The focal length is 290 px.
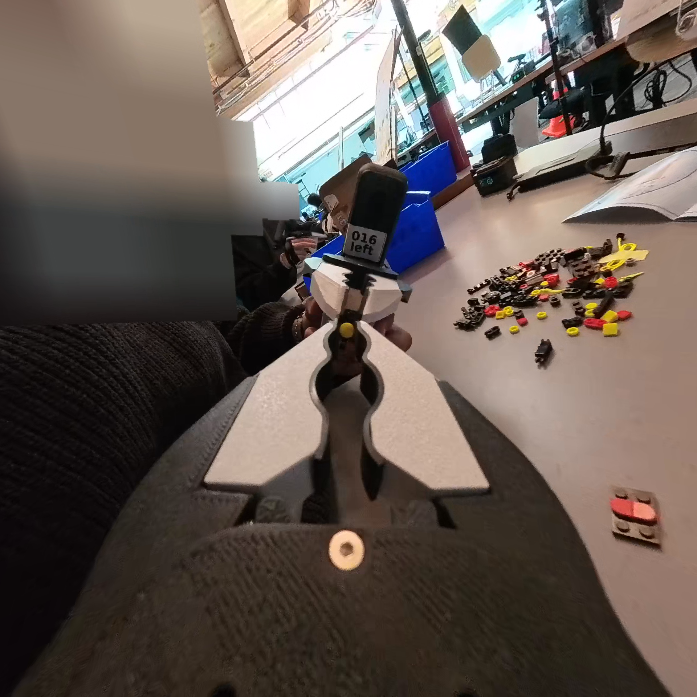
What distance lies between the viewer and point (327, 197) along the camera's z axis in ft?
2.175

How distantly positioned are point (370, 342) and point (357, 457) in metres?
0.189

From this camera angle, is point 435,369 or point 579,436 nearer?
point 579,436

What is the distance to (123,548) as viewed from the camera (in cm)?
5.3

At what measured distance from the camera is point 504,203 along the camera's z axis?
57.4 centimetres

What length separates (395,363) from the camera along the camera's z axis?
0.102 metres

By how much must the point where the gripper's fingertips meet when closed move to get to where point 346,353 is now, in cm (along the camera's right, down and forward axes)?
(-0.2, 1.9, 11.5)

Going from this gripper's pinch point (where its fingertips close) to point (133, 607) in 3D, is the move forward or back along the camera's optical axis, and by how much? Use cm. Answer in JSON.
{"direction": "back", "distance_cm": 10.9}

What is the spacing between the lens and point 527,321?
28.4 cm

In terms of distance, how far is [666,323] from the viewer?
0.208m

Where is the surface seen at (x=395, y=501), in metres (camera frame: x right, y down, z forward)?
(0.012, 0.039, 0.074)

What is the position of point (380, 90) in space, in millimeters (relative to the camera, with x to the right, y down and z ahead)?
(139, -1128, 1277)

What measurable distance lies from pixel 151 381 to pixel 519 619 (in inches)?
8.84

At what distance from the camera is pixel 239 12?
3912 millimetres

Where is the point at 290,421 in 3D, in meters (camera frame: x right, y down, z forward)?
(-0.016, 0.020, 0.079)

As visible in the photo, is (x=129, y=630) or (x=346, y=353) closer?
(x=129, y=630)

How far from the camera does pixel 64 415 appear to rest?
14.5 cm

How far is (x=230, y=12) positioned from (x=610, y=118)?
438.9cm

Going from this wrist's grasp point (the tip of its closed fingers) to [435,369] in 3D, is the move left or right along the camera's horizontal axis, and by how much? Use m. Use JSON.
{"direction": "right", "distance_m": 0.091}

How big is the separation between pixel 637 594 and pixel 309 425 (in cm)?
16.3

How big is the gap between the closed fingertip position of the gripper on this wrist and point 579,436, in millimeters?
163

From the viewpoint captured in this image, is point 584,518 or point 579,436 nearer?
point 584,518

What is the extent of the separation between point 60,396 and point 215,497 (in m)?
0.144

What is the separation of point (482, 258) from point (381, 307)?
0.345 meters

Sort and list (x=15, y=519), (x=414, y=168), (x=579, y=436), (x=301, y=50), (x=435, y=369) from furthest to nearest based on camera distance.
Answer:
(x=301, y=50), (x=414, y=168), (x=435, y=369), (x=579, y=436), (x=15, y=519)

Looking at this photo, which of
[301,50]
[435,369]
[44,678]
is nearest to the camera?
[44,678]

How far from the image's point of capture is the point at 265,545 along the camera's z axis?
5.1cm
